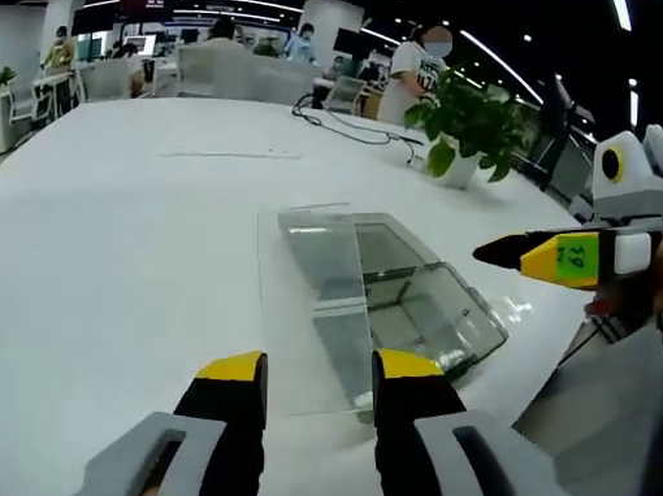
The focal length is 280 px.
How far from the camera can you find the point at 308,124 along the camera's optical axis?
82.1cm

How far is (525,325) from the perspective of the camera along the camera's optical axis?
0.32 meters

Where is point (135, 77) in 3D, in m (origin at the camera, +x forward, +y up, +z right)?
(1.306, 1.221, -1.404)

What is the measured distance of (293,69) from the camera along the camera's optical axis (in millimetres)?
997

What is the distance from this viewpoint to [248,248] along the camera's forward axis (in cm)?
29.6

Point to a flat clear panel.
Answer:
(308,313)

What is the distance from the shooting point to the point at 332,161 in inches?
23.02

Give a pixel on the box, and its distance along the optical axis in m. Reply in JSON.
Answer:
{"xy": [421, 299], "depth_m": 0.305}

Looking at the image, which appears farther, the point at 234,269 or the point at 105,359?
the point at 234,269

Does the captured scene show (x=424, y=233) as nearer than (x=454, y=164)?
Yes

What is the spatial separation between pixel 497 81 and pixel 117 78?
226.63 inches

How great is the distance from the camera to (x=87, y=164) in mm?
330

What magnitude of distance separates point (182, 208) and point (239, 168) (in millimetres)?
162

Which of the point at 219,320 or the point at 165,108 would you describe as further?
the point at 165,108

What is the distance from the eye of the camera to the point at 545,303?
375 millimetres

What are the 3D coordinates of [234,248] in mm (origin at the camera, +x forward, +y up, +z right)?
(290, -1, -107)

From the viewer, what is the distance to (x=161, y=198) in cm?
32.1

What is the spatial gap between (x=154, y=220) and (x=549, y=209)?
1.54 m

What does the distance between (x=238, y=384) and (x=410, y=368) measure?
0.201ft
